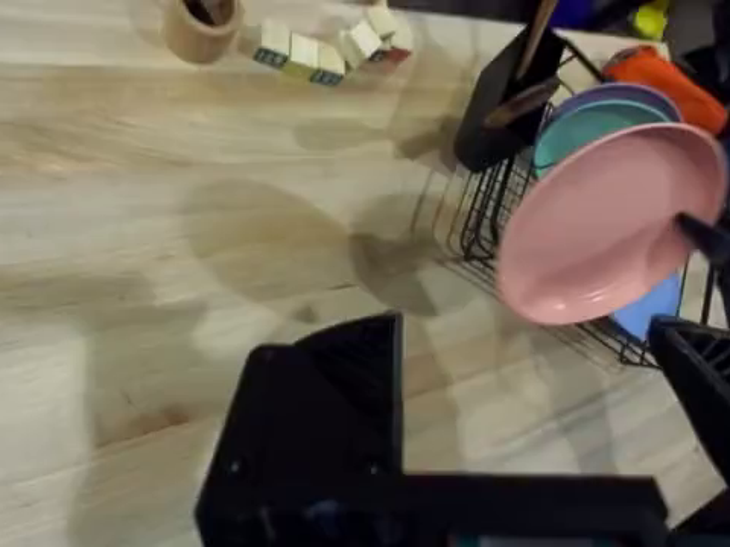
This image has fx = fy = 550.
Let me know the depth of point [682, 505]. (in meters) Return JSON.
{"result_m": 0.802}
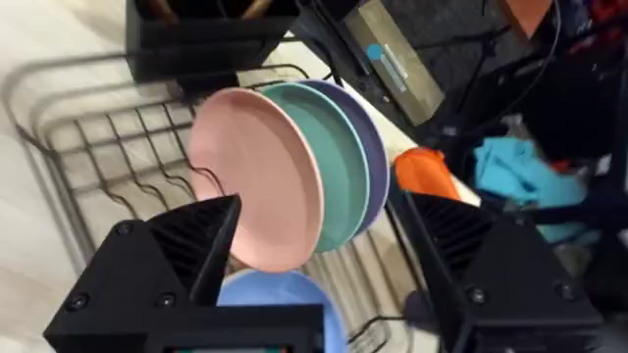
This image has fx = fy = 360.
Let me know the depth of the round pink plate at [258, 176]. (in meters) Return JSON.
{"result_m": 0.350}
